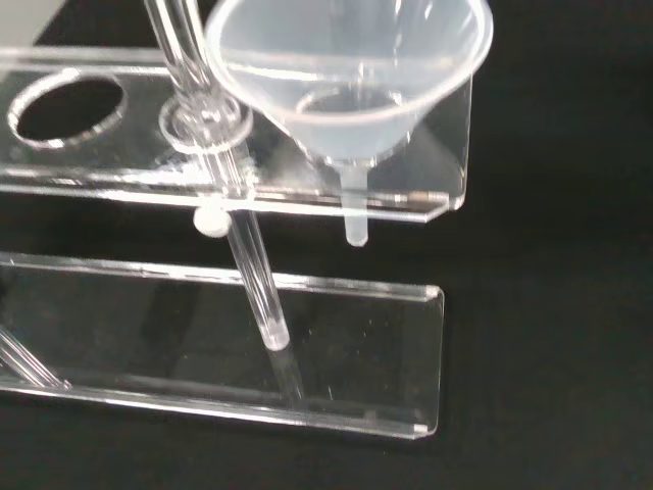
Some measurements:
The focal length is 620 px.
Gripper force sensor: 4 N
Q1. How much farther than the surface at (447, 55) is the surface at (146, 243) from the camera?
A1. 24.3 cm

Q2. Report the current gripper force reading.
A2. 4 N

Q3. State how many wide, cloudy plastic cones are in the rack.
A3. There is one wide, cloudy plastic cone in the rack.

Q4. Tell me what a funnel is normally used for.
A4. It is used to guide liquid or powder into a container with a narrow opening.

Q5. Which is the more faraway one, the funnel seen at (352, 77) or the surface at (399, 272)?
A5. The surface at (399, 272)

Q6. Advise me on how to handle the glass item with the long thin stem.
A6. Grip it gently and lift it straight along its stem, since glass can crack or snap.

